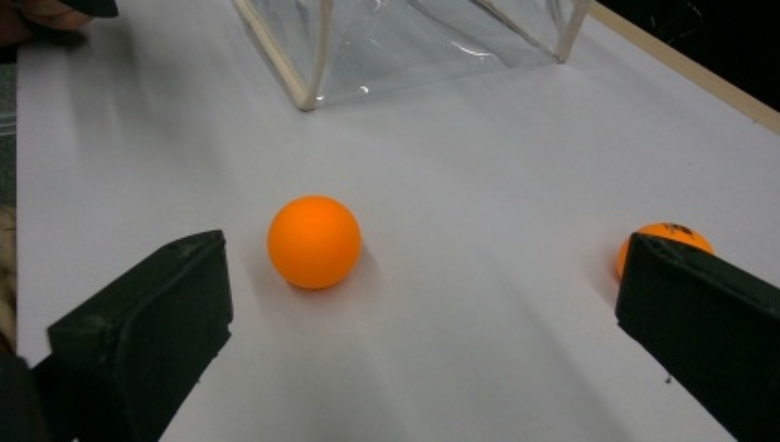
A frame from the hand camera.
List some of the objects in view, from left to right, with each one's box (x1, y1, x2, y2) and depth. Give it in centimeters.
1. clear plastic box: [235, 0, 592, 110], 22.8 cm
2. orange ball: [267, 195, 361, 289], 15.8 cm
3. orange ball: [616, 223, 714, 278], 18.3 cm

